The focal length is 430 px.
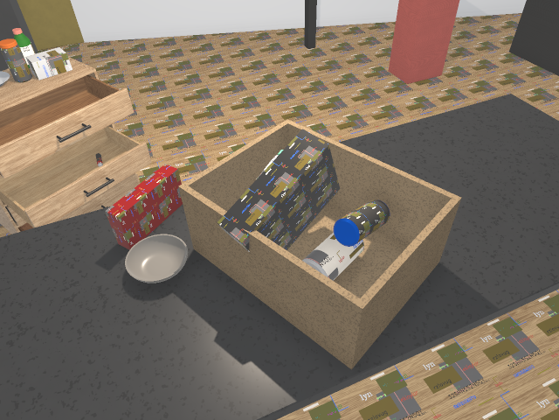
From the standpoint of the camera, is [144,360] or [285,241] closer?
[144,360]

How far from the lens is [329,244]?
2.655ft

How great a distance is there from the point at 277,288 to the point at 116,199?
1354mm

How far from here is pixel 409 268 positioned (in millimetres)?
685

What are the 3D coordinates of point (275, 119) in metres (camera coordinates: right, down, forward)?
(-0.022, -0.504, 2.408)

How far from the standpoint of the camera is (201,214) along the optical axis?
78.4cm

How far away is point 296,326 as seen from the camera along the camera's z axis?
0.76 meters

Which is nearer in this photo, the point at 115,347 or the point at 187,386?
the point at 187,386

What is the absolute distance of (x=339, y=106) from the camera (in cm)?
249.5

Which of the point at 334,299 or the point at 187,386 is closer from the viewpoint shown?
the point at 334,299

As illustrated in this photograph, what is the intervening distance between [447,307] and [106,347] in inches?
23.79

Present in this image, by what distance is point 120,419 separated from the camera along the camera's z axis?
0.65 metres

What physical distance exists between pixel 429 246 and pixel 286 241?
256 mm

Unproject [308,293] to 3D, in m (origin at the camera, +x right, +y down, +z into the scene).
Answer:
(0.045, 0.128, 0.664)

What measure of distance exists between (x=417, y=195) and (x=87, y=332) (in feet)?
2.10

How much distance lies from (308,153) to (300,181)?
51 millimetres

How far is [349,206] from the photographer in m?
0.94

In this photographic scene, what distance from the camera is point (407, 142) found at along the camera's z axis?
45.92 inches

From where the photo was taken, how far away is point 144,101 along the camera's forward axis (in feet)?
8.51

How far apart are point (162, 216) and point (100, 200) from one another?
3.230 ft

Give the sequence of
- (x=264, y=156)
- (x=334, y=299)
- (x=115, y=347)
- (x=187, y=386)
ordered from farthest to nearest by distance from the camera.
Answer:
(x=264, y=156) → (x=115, y=347) → (x=187, y=386) → (x=334, y=299)

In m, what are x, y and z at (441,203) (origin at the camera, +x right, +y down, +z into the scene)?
(0.287, -0.012, 0.765)

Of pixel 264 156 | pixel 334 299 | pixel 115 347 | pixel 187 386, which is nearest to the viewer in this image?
pixel 334 299
